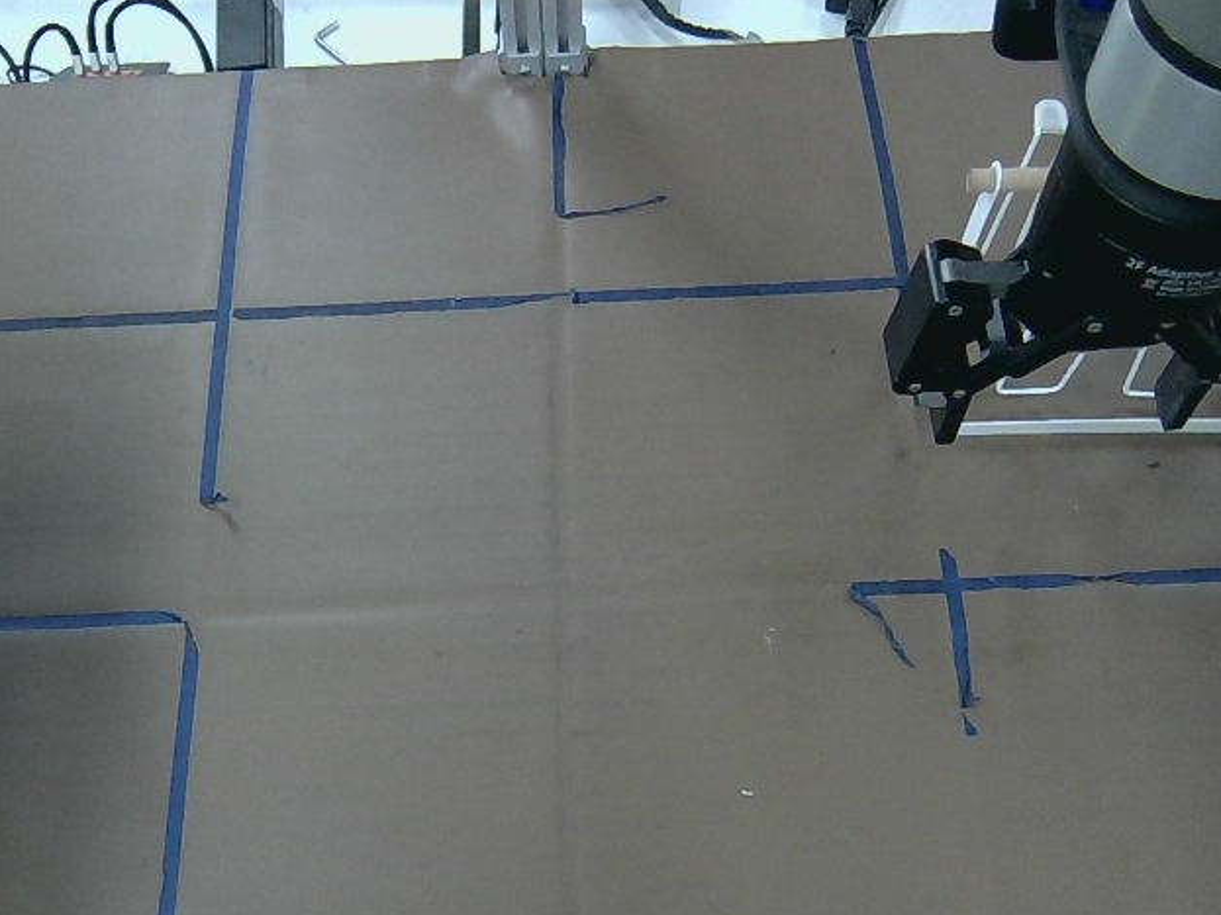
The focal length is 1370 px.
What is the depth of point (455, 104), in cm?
106.4
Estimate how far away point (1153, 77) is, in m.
0.372
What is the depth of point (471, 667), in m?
0.868
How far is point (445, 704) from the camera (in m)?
0.862
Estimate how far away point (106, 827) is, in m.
0.837
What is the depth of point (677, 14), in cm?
119.6
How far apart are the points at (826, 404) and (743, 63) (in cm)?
31.2
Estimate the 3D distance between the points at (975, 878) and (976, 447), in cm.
29.3
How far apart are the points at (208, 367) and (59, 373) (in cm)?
10.9
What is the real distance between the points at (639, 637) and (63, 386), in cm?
45.7
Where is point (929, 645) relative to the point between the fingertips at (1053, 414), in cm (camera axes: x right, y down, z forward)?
3.3, 10.1, 29.4
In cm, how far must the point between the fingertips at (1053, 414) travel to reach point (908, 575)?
31.6
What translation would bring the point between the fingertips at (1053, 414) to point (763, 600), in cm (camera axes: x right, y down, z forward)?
-6.9, 7.2, 30.8
